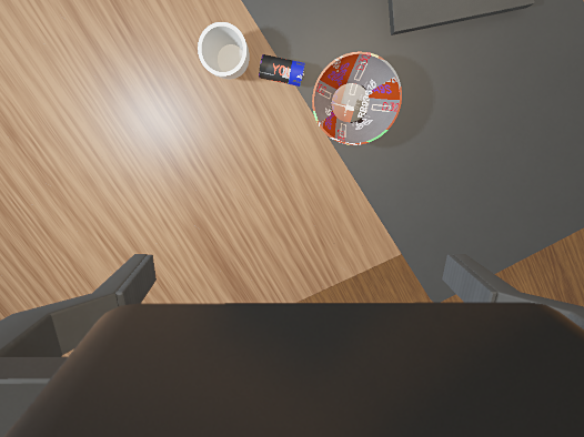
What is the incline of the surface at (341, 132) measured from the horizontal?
58°
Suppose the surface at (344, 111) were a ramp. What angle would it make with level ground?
0°
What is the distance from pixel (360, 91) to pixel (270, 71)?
0.110 m
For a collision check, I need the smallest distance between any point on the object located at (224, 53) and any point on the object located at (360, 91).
0.078 m
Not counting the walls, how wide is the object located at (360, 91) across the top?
0.092 m
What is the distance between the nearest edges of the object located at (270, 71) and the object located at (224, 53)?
0.013 m
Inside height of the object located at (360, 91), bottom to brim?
0.038 m
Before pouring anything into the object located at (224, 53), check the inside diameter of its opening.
0.044 m
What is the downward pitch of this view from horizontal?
74°
